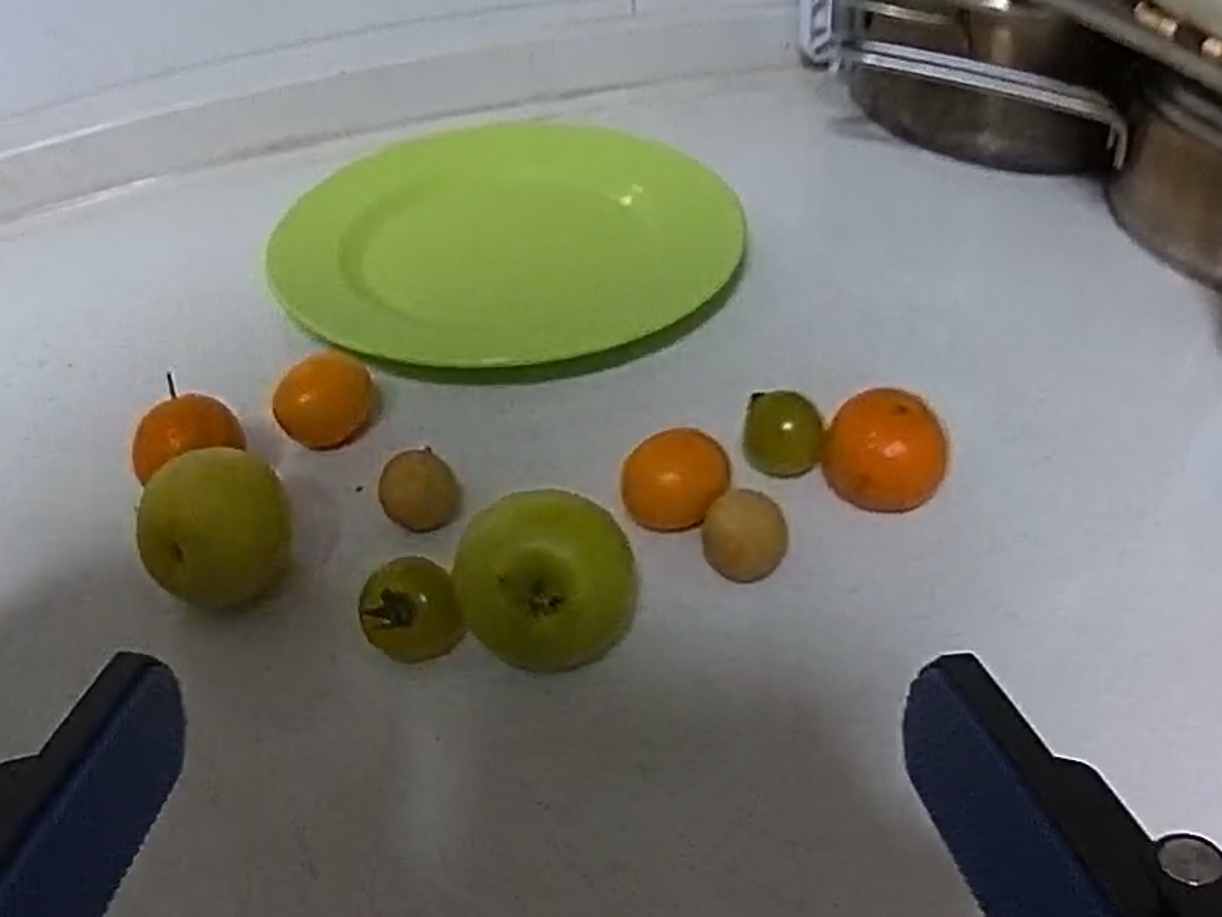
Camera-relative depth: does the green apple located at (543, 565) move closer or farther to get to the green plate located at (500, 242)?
Farther
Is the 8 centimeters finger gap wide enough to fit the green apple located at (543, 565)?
Yes
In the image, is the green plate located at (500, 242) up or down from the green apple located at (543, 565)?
Up
